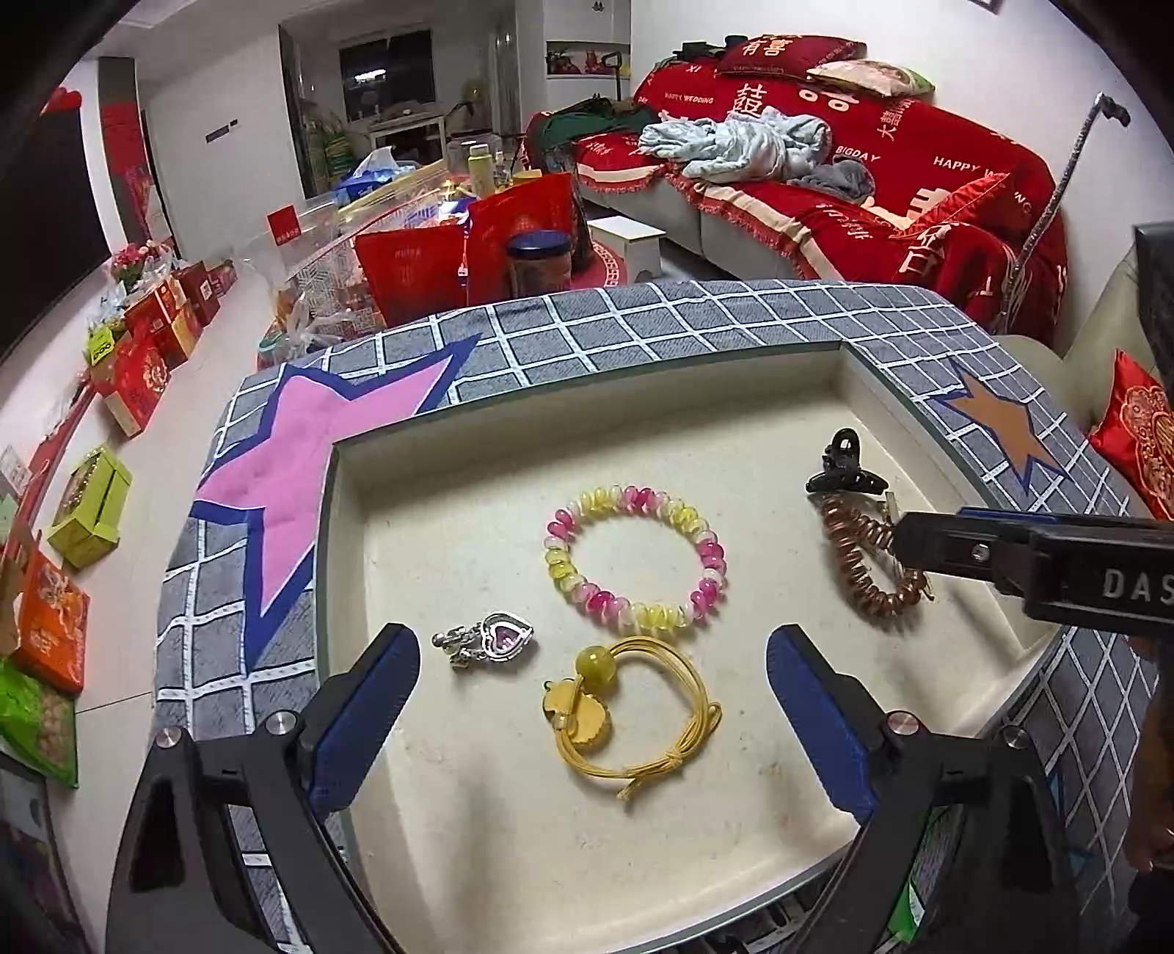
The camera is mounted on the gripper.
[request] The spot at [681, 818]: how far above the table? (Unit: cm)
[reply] It's 0.0 centimeters up.
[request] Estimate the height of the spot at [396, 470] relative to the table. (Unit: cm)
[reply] It's 1.7 centimeters up.
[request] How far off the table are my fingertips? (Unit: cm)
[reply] I'd estimate 3.4 centimeters.
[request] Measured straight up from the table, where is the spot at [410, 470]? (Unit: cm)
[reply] It's 1.5 centimeters up.
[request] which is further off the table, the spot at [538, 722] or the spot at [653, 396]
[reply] It's the spot at [653, 396].
